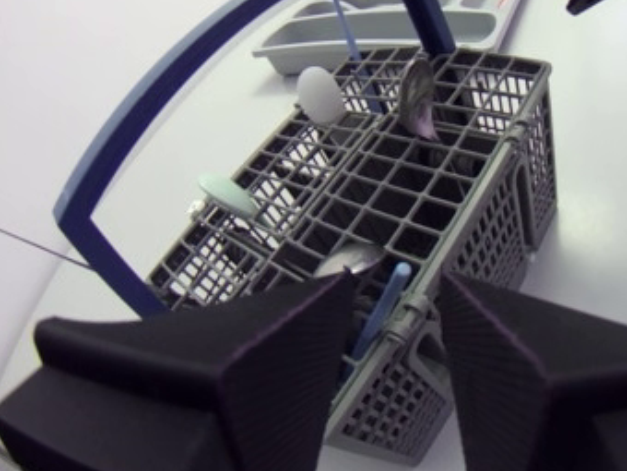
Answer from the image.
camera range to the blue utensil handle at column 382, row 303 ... 6.0 in
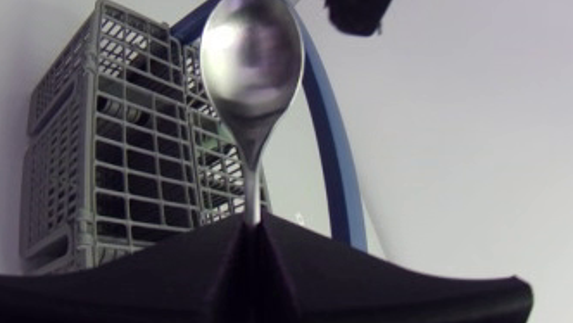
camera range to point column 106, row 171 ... 7.3 in
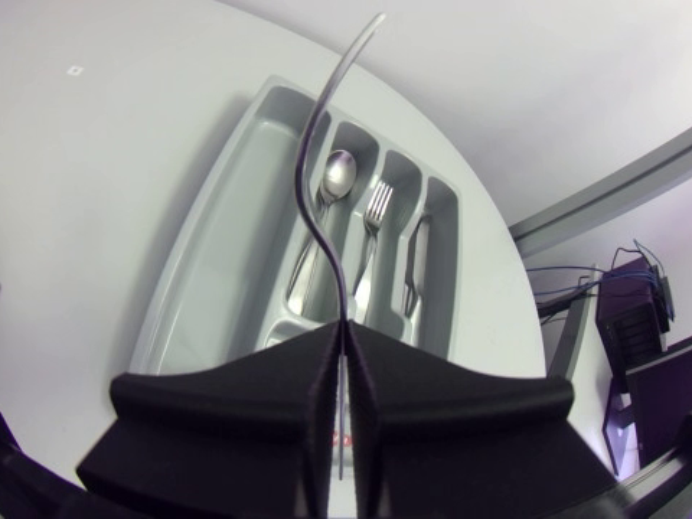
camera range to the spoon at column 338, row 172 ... 14.0 in
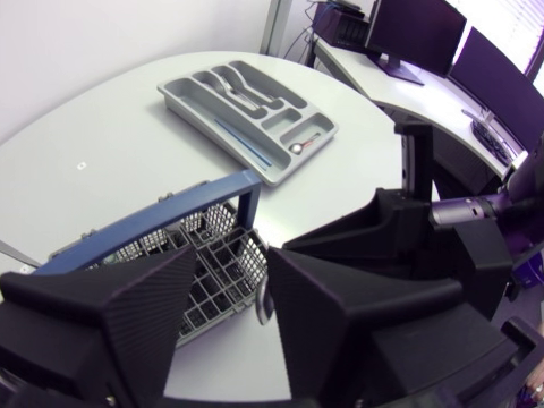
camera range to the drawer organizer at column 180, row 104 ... 19.0 in
